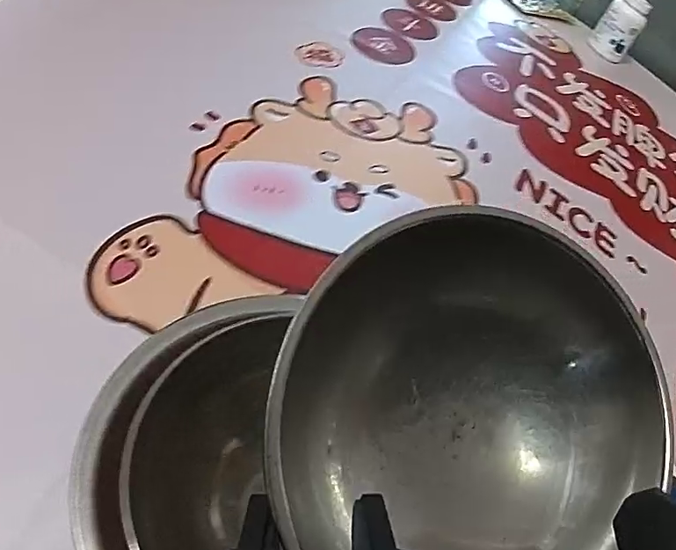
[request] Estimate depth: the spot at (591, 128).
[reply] Roughly 47.7 cm from the viewpoint.
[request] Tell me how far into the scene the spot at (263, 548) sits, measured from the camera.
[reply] Maybe 9.0 cm.
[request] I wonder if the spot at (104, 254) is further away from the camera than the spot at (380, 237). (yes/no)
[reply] yes
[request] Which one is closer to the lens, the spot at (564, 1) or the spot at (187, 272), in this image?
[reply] The spot at (187, 272) is closest.
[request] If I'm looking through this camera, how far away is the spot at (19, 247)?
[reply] It's about 24.7 cm away.
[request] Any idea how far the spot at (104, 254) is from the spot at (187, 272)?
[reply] The distance is about 4.5 cm.
